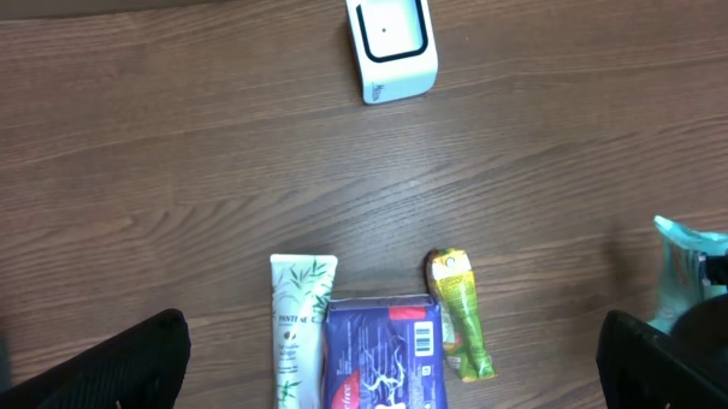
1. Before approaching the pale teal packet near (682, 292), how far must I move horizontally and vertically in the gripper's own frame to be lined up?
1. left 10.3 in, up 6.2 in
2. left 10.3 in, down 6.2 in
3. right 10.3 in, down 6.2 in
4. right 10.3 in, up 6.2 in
3
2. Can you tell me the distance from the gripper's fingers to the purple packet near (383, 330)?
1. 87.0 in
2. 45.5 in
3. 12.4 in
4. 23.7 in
3
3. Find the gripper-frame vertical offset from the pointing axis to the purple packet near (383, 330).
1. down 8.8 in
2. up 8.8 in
1
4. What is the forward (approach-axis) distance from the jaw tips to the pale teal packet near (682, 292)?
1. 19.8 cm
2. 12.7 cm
1
